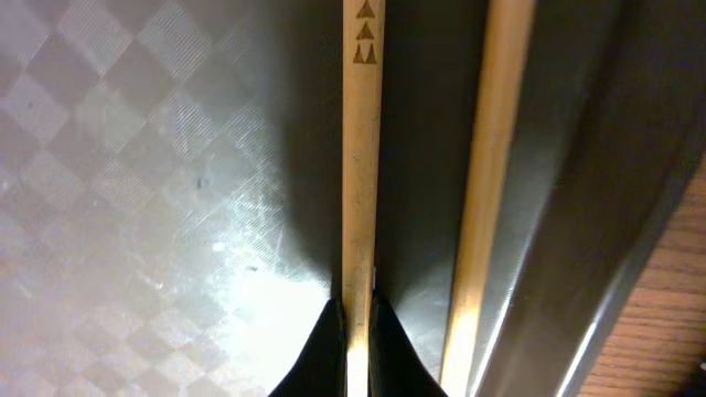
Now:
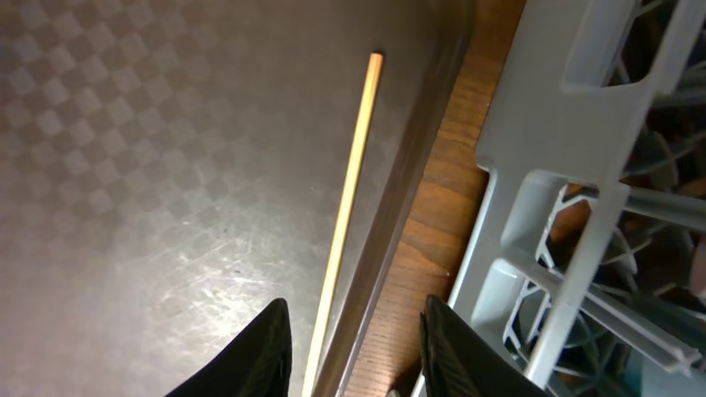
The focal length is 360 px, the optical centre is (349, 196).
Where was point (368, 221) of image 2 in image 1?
[576, 87]
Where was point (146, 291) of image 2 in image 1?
[93, 324]
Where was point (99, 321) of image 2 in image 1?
[43, 377]
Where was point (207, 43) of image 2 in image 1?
out of view
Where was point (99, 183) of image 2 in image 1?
out of view
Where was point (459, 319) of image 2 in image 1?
on the gripper
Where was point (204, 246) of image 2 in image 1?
[165, 224]
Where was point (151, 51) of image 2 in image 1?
out of view
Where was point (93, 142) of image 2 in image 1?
out of view
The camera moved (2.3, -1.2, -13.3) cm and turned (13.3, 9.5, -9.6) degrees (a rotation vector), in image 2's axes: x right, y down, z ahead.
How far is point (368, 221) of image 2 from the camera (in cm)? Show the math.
In image 1: (576, 87)
Lens distortion: small
Without the rotation = (576, 87) rotated by (-13.3, -9.5, 9.6) degrees = (501, 209)
Disparity in x = 501 − 368 = 133 px
Pixels from centre = 501 − 349 = 152 px
Depth = (focal length × move right − pixels from centre × move ahead) / disparity = (360 × 2.3 − 152 × (-13.3)) / 133 = (828 − (-2021.6)) / 133 = 2849.6 / 133 = 21.4 cm
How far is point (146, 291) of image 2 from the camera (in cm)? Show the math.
In image 1: (93, 324)
Lens distortion: small
Without the rotation = (93, 324) rotated by (-13.3, -9.5, 9.6) degrees = (-83, 394)
Disparity in x = -83 − 146 = -229 px
Pixels from centre = -83 − 349 = -432 px
Depth = (focal length × move right − pixels from centre × move ahead) / disparity = (360 × 2.3 − (-432) × (-13.3)) / (-229) = (828 − 5745.6) / (-229) = -4917.6 / (-229) = 21.5 cm
